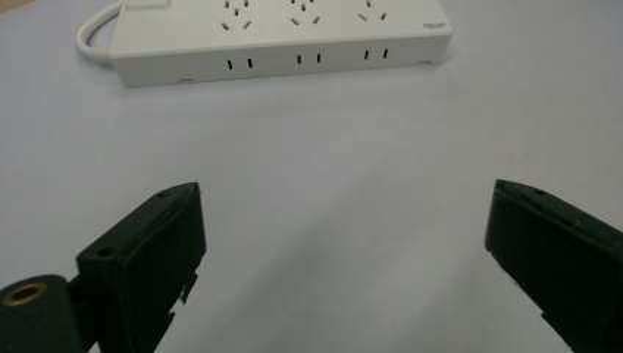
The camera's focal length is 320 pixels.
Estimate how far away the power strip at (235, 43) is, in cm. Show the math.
Physical size ≈ 24.7 cm
Opposite edges: (77, 43), (448, 43)
Size in pixels = 448 − 77 = 371 px
Depth = focal length × physical size ÷ size in pixels = 320 × 24.7 ÷ 371 = 21.3 cm
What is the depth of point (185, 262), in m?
0.08
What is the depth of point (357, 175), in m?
0.18
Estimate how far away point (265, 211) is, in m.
0.17
